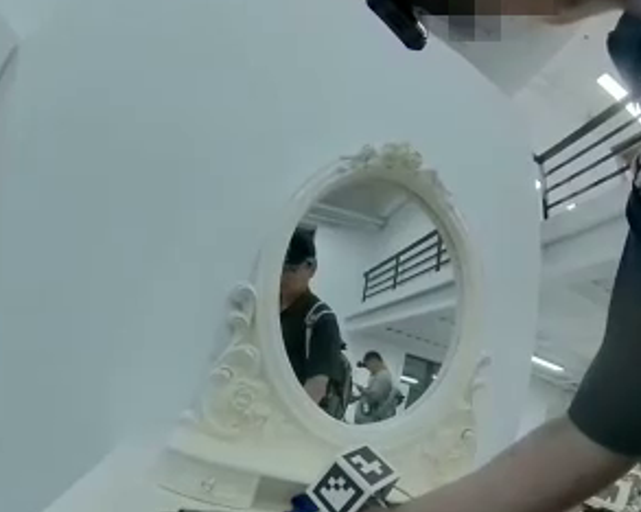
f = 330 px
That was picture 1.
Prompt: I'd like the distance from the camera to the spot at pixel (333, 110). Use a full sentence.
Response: The camera depth at the spot at pixel (333, 110) is 911 millimeters.

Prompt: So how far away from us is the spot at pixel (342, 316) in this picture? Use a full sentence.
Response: The distance between the lens and the spot at pixel (342, 316) is 782 millimeters.

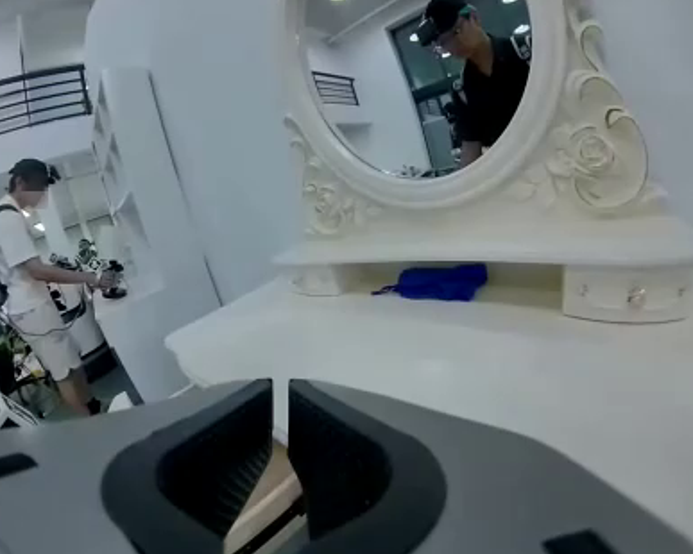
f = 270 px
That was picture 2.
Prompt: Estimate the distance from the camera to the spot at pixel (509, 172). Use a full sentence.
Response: Seen from the camera, the spot at pixel (509, 172) lies at a depth of 386 millimeters.

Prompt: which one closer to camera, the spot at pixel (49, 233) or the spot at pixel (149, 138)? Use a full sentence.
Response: Between the spot at pixel (49, 233) and the spot at pixel (149, 138), the one that comes first in depth is the spot at pixel (149, 138).

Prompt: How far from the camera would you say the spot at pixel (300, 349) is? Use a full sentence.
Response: The range from the camera to the spot at pixel (300, 349) is 415 millimeters.

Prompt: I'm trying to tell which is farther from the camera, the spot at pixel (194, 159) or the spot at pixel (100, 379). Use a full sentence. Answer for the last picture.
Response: Of the spot at pixel (194, 159) and the spot at pixel (100, 379), the camera is farther from the spot at pixel (100, 379).

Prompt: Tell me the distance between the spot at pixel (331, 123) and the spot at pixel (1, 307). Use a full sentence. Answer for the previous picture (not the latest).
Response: distance from the spot at pixel (331, 123) to the spot at pixel (1, 307) is roughly 949 millimeters

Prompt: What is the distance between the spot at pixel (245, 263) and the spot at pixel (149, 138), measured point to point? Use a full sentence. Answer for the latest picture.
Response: From the spot at pixel (245, 263) to the spot at pixel (149, 138) it is 823 millimeters.

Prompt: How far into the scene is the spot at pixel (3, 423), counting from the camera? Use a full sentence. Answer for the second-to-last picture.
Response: The depth of the spot at pixel (3, 423) is 446 millimeters.

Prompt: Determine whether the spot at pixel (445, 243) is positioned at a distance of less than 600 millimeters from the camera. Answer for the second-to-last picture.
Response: no

